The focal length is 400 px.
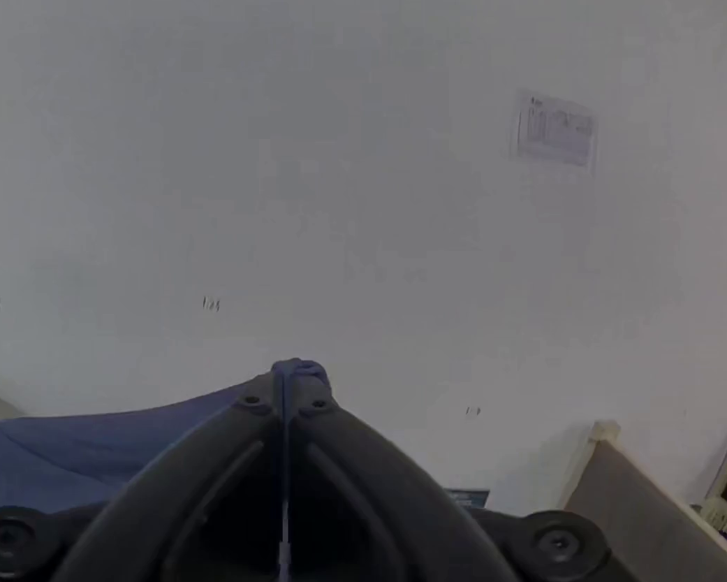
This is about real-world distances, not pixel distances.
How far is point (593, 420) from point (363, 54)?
1008mm

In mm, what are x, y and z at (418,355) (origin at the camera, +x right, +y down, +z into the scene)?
(117, 138, 838)

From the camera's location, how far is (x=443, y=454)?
88.3cm

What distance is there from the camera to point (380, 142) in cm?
76.2

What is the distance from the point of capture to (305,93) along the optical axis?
735 mm

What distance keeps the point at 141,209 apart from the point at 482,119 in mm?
763

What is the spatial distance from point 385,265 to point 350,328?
0.147 metres

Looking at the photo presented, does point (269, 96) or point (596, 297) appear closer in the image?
point (269, 96)

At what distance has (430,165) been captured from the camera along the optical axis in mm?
776

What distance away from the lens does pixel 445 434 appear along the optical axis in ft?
2.869

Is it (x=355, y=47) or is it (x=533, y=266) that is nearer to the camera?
(x=355, y=47)

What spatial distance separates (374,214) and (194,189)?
37.9 cm

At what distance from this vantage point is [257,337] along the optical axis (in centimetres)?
80.8

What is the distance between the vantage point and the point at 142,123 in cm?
71.9

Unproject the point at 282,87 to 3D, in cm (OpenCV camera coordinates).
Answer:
(-16.0, -41.7, 72.9)

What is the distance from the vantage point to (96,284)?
77.0 cm

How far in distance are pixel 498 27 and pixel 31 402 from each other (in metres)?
1.513

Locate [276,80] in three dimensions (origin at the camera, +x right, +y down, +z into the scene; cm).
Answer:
(-17.3, -43.3, 72.6)

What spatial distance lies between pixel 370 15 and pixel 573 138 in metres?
0.531

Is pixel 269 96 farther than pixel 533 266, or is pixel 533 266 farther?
pixel 533 266

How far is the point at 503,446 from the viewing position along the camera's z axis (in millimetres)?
888
